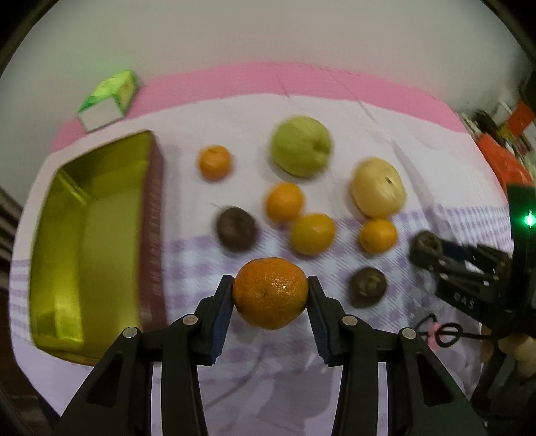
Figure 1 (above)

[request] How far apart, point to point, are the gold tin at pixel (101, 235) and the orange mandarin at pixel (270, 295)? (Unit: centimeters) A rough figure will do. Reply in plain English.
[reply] Best guess: 21 cm.
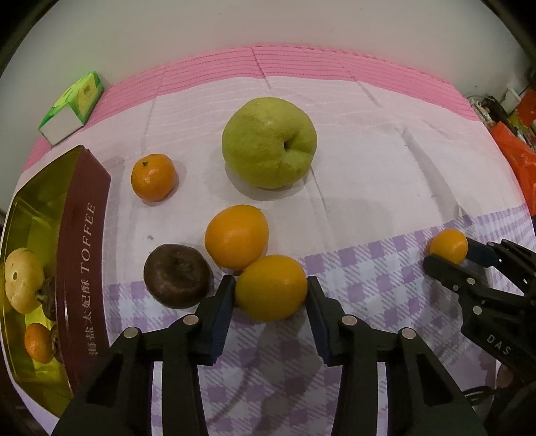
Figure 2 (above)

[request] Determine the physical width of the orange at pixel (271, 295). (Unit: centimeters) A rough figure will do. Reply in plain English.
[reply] Best guess: 4 cm.
